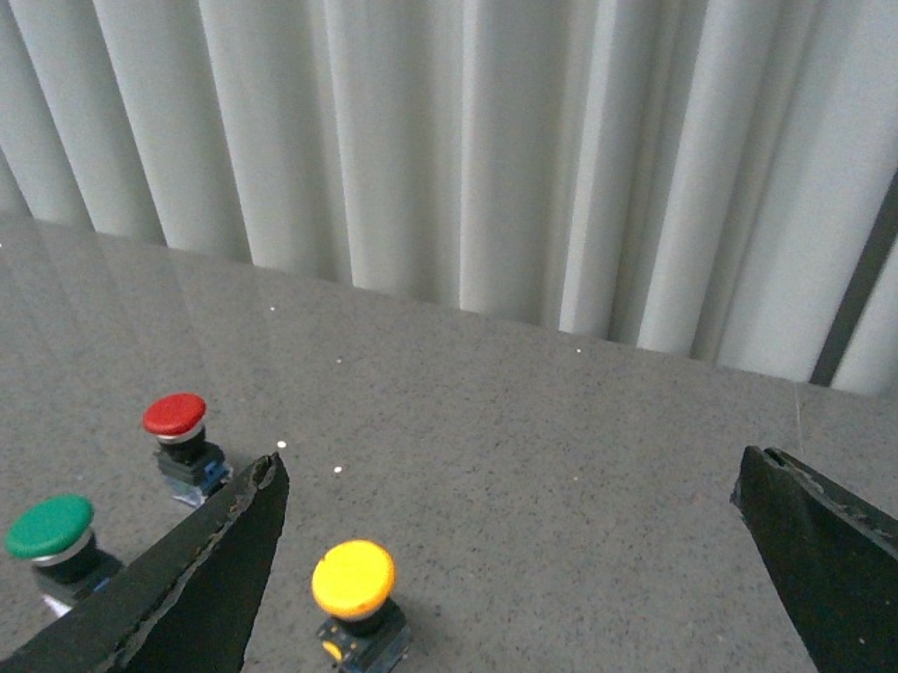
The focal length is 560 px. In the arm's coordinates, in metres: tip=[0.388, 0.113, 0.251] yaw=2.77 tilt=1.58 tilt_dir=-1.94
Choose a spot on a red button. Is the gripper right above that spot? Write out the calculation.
Red button: at (177, 439)
Where the gripper would land: below the picture
Offset right in the picture ≈ -0.185 m
Offset up in the picture ≈ 0.200 m
Picture right, in the arm's axes = (cos(yaw), sin(yaw)) = (cos(2.77), sin(2.77)) = (-0.932, 0.363)
Picture up, in the arm's axes = (-sin(yaw), cos(yaw)) = (-0.363, -0.932)
Move = offset right * picture right + offset up * picture up = -0.185 * (-0.932, 0.363) + 0.200 * (-0.363, -0.932) = (0.100, -0.254) m
Goal = tip + move = (0.388, 0.113) + (0.100, -0.254) = (0.488, -0.141) m
Distance to move = sqrt(0.100^2 + (-0.254)^2) = 0.273 m
Lined up (within 0.02 m)? 0.273 >= 0.02, so no
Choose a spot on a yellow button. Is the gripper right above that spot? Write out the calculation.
Yellow button: at (354, 590)
Where the gripper would land: below the picture
Offset right in the picture ≈ -0.054 m
Offset up in the picture ≈ 0.089 m
Picture right, in the arm's axes = (cos(yaw), sin(yaw)) = (cos(2.77), sin(2.77)) = (-0.932, 0.363)
Picture up, in the arm's axes = (-sin(yaw), cos(yaw)) = (-0.363, -0.932)
Move = offset right * picture right + offset up * picture up = -0.054 * (-0.932, 0.363) + 0.089 * (-0.363, -0.932) = (0.018, -0.103) m
Goal = tip + move = (0.388, 0.113) + (0.018, -0.103) = (0.406, 0.010) m
Distance to move = sqrt(0.018^2 + (-0.103)^2) = 0.105 m
Lined up (within 0.02 m)? 0.105 >= 0.02, so no
